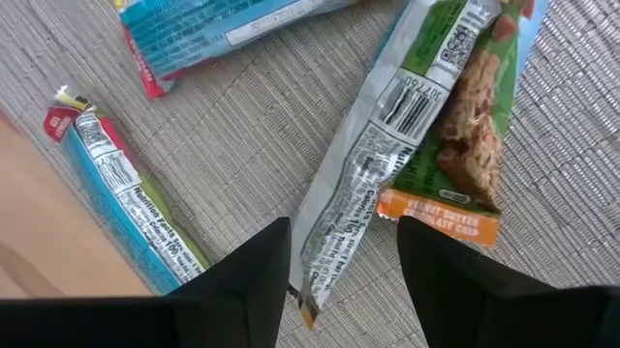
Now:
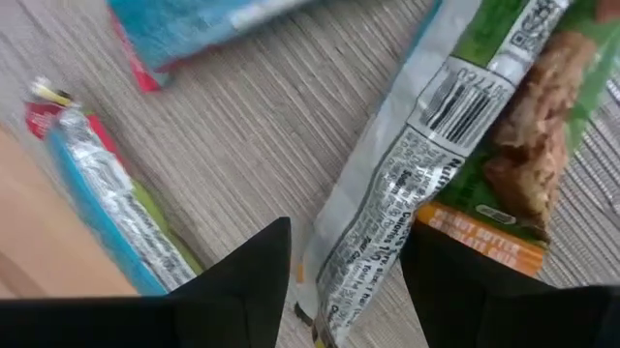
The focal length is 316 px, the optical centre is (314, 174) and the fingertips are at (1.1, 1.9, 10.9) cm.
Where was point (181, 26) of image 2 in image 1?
[186, 42]
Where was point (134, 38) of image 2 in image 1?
[145, 52]
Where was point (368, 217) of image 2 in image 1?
[341, 197]
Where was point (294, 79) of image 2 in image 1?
[281, 86]
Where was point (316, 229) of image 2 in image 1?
[301, 211]
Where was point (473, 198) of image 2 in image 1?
[434, 185]
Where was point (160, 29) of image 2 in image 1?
[168, 45]
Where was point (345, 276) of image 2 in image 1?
[323, 246]
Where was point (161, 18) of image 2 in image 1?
[169, 36]
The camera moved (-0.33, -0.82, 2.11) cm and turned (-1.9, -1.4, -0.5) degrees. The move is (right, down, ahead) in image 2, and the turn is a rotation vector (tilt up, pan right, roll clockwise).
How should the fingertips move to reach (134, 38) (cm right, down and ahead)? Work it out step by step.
Match in image 1: (145, 52)
Lens distortion: small
Corrected for the turn = (145, 52) rotated by (1.9, 1.4, 0.5) degrees = (154, 40)
Disparity in x = 154 - 134 = 20 px
Pixels from centre = 154 - 314 = -160 px
Depth = (focal length * move right - pixels from centre * move ahead) / disparity = (316 * (-0.33) - (-160) * 2.11) / 20 = (-104.28 - (-337.6)) / 20 = 233.32 / 20 = 11.7 cm
Right of the camera ~ -6.8 cm
Down from the camera ~ -5.1 cm
From the fingertips = (right, down, depth) - fingertips = (-6.8, -5.1, 11.7) - (1.1, 1.9, 10.9) = (-7.9, -7.0, 0.8) cm
Between the fingers? no
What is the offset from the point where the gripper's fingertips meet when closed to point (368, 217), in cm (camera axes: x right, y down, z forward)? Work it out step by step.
Match in image 1: (341, 197)
Lens distortion: small
Corrected for the turn = (341, 197) rotated by (1.9, 1.4, 0.5) degrees = (349, 187)
Disparity in y = 187 - 217 = -30 px
Pixels from centre = 187 - 174 = 13 px
Depth = (focal length * move down - pixels from centre * move ahead) / disparity = (316 * (-0.82) - 13 * 2.11) / (-30) = (-259.12 - 27.43) / (-30) = -286.55 / (-30) = 9.6 cm
Right of the camera = (x - centre x) * depth / focal length = (368 - 314) * 9.6 / 316 = 1.6 cm
Down from the camera = (y - centre y) * depth / focal length = (217 - 174) * 9.6 / 316 = 1.3 cm
From the fingertips = (right, down, depth) - fingertips = (1.6, 1.3, 9.6) - (1.1, 1.9, 10.9) = (0.5, -0.6, -1.3) cm
Between the fingers? yes
